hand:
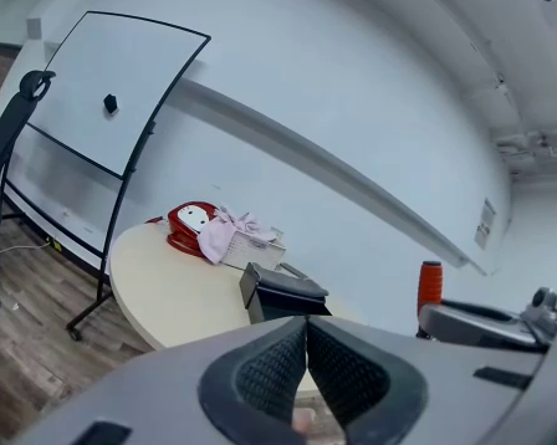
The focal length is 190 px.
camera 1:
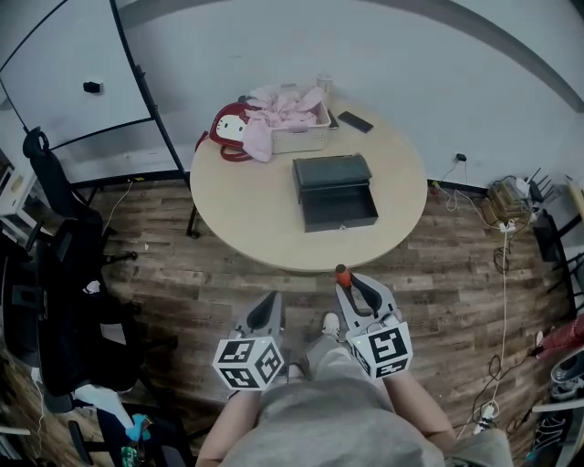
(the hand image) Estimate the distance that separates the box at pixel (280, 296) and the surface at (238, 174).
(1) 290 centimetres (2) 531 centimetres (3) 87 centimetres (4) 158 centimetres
3
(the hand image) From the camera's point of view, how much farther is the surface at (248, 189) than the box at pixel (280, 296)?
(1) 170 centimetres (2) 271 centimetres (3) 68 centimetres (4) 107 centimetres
3
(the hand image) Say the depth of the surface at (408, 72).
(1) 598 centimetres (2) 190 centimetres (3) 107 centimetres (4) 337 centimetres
3
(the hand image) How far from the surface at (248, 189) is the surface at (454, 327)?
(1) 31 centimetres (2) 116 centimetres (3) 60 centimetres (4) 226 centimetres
2
